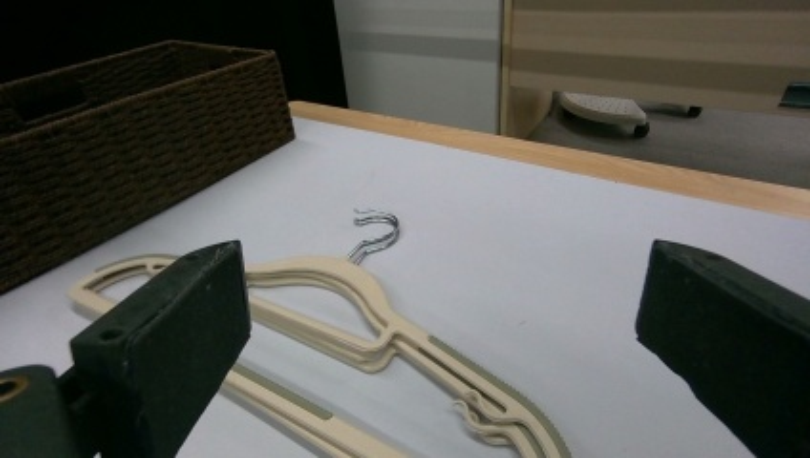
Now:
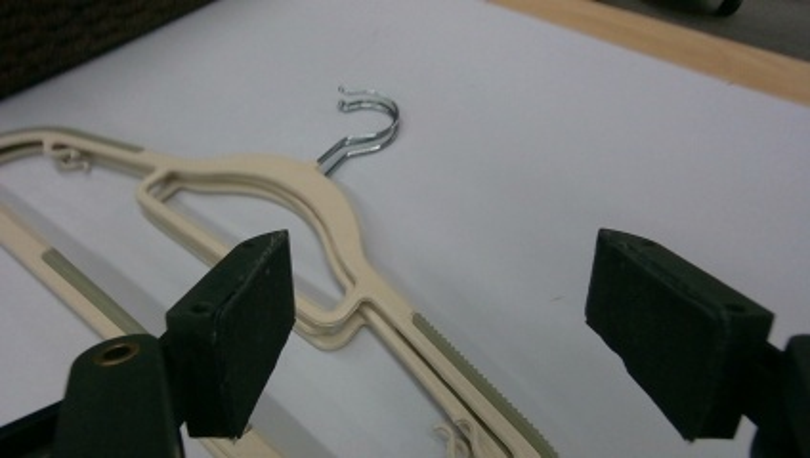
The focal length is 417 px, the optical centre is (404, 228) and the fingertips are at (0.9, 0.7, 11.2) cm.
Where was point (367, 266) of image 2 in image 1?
[393, 313]
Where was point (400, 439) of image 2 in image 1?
[431, 417]
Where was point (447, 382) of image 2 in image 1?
[457, 375]
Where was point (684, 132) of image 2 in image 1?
[592, 214]
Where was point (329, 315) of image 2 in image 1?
[371, 344]
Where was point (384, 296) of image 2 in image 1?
[408, 329]
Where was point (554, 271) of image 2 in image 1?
[520, 307]
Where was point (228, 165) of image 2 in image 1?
[283, 264]
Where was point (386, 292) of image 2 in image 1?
[409, 326]
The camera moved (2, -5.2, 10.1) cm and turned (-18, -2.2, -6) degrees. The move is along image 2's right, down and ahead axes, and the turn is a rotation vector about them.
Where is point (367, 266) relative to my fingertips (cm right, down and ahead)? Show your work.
In image 1: (393, 313)
Lens distortion: small
Corrected for the turn = (393, 313) rotated by (18, 2.2, 6) degrees = (407, 180)
Shift in y = 180 - 266 = -86 px
Pixels from centre = 180 - 228 = -48 px
Depth = (focal length * move down - pixels from centre * move ahead) / shift = (417 * (-5.2) - (-48) * 10.1) / (-86) = (-2168.4 - (-484.8)) / (-86) = -1683.6 / (-86) = 19.6 cm
Right of the camera = (x - centre x) * depth / focal length = (367 - 404) * 19.6 / 417 = -1.7 cm
Down from the camera = (y - centre y) * depth / focal length = (266 - 228) * 19.6 / 417 = 1.8 cm
Offset = (right, down, depth) - fingertips = (-1.7, 1.8, 19.6) - (0.9, 0.7, 11.2) = (-2.6, 1.1, 8.4) cm
Between the fingers? no
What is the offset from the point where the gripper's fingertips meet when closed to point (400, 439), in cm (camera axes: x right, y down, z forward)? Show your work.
In image 1: (431, 417)
Lens distortion: small
Corrected for the turn = (431, 417) rotated by (18, 2.2, 6) degrees = (432, 277)
Shift in y = 277 - 439 = -162 px
Pixels from centre = 277 - 228 = 49 px
Depth = (focal length * move down - pixels from centre * move ahead) / shift = (417 * (-5.2) - 49 * 10.1) / (-162) = (-2168.4 - 494.9) / (-162) = -2663.3 / (-162) = 16.4 cm
Right of the camera = (x - centre x) * depth / focal length = (400 - 404) * 16.4 / 417 = -0.2 cm
Down from the camera = (y - centre y) * depth / focal length = (439 - 228) * 16.4 / 417 = 8.3 cm
Offset = (right, down, depth) - fingertips = (-0.2, 8.3, 16.4) - (0.9, 0.7, 11.2) = (-1.1, 7.6, 5.2) cm
Between the fingers? no
